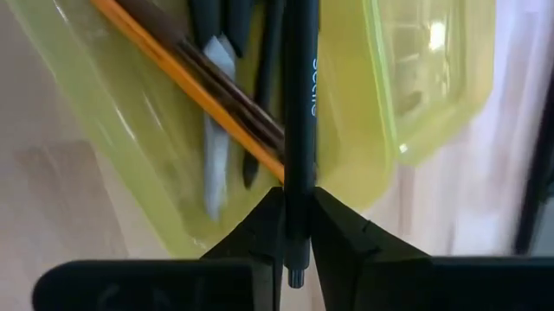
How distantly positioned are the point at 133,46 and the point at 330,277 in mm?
132

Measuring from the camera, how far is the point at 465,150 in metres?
0.283

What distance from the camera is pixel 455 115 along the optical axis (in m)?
0.260

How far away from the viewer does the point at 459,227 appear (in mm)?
319

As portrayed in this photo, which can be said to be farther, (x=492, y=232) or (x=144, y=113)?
(x=492, y=232)

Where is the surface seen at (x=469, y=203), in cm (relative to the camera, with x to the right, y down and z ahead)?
(21.7, 5.4, 31.5)

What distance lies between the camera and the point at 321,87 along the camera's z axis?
18.4 centimetres

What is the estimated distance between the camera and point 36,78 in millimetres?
122

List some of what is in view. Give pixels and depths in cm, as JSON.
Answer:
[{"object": "black pen", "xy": [300, 79], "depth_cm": 8.5}, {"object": "orange pencil", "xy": [186, 82], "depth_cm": 13.6}]

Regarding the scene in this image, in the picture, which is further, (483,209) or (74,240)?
(483,209)

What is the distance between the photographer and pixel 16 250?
0.135m

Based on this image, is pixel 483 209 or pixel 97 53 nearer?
pixel 97 53

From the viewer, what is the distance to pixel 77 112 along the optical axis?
13.2cm

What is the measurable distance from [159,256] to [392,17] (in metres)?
0.222

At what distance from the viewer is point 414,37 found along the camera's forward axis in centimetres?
21.2

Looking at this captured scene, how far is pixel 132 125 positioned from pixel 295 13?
0.340ft

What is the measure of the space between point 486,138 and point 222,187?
0.938 ft

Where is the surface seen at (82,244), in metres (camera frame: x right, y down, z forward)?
(-0.103, 0.047, 0.148)
